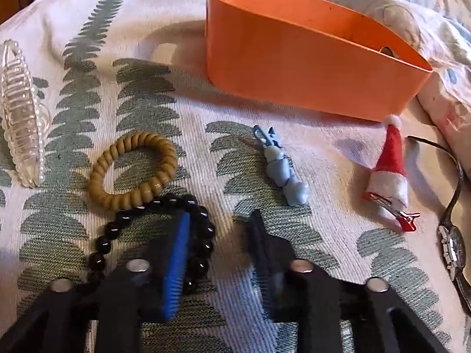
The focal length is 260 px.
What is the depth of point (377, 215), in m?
0.14
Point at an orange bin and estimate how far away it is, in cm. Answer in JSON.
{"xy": [277, 45], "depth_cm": 14.4}
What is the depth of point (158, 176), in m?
0.14
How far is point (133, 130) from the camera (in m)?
0.17
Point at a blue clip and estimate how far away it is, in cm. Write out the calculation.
Position in the image: (279, 170)
Opposite edges: (266, 172), (288, 159)
Apparent size = sqrt((288 - 266)^2 + (172 - 159)^2) = 26 px
True size ≈ 1.5 cm
Distance from the camera = focal length * true size / apparent size = 260 * 1.5 / 26 = 15.0 cm
